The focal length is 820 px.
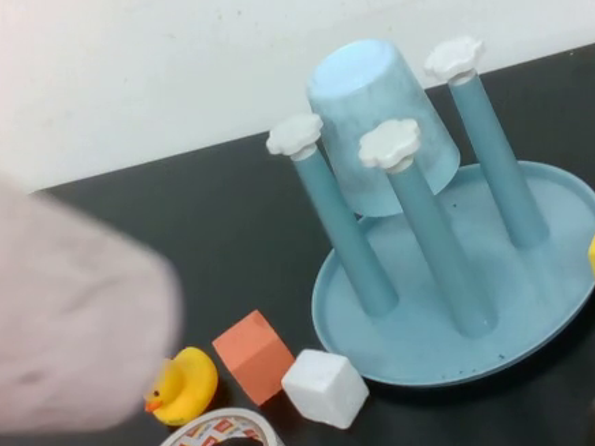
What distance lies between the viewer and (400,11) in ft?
1.90

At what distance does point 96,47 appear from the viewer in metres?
0.68

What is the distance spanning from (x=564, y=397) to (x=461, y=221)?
135mm

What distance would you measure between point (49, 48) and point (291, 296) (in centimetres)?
34.4

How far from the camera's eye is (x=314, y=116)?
1.295 feet

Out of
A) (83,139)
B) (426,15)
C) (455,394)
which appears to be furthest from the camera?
(83,139)

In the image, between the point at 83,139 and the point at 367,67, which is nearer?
the point at 367,67

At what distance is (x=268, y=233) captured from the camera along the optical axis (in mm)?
558

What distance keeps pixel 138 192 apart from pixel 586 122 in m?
0.36

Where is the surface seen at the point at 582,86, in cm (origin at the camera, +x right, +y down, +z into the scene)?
(17.8, -8.6, 51.7)

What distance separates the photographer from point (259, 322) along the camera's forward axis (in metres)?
0.45

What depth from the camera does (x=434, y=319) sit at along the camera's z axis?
42.5 cm

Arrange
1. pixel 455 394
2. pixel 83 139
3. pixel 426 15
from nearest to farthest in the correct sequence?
pixel 455 394 → pixel 426 15 → pixel 83 139

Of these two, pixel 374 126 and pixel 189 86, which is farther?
pixel 189 86

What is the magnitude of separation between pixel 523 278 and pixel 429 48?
0.23 m

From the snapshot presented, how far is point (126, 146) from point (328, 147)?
14.76 inches

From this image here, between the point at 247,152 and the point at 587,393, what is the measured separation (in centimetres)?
36.4

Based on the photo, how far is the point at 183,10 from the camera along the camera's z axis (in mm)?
634

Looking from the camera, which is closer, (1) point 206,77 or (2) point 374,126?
(2) point 374,126

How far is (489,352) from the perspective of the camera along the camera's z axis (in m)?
0.40

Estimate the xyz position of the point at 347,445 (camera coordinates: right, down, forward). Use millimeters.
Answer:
(24, 107, 395)

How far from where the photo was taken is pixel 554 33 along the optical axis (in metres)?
0.56

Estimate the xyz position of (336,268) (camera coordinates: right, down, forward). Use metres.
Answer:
(0.023, 0.027, 0.485)
